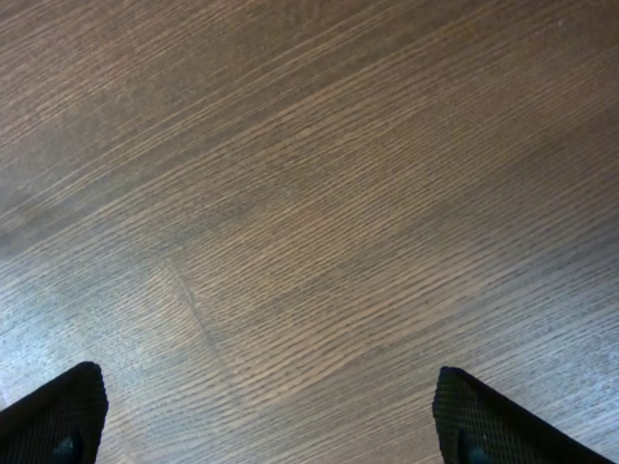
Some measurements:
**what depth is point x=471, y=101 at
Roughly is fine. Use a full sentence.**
The z-distance from the camera to point x=471, y=101 is 235 mm.

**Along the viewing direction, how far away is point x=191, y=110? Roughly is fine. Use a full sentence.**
The photo places point x=191, y=110 at a depth of 233 mm.

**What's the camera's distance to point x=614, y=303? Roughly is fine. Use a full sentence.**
The depth of point x=614, y=303 is 237 mm.

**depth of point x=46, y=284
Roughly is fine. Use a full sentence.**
The estimated depth of point x=46, y=284 from the camera is 233 mm.

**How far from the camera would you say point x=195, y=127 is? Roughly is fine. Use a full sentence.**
Point x=195, y=127 lies at roughly 233 mm from the camera.

